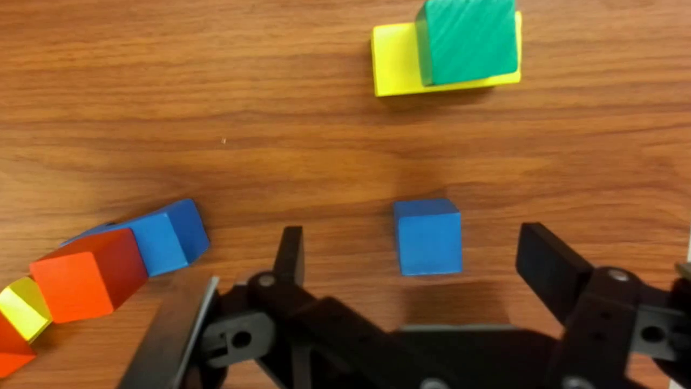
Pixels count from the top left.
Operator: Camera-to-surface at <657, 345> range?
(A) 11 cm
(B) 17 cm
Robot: A
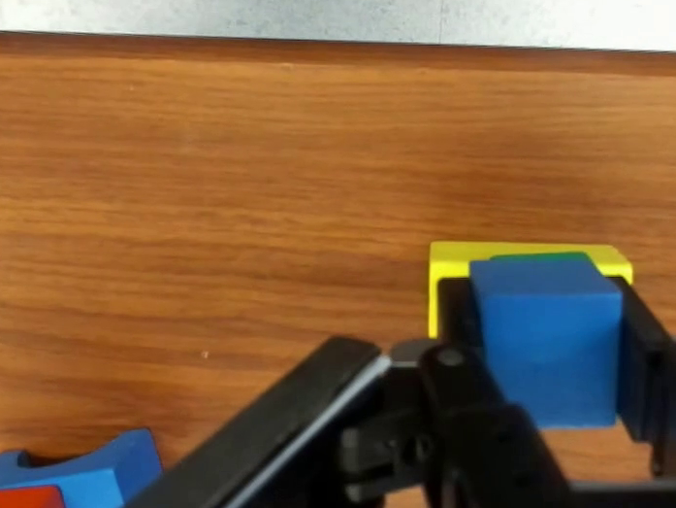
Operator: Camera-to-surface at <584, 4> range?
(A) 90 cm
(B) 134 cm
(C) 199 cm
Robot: A
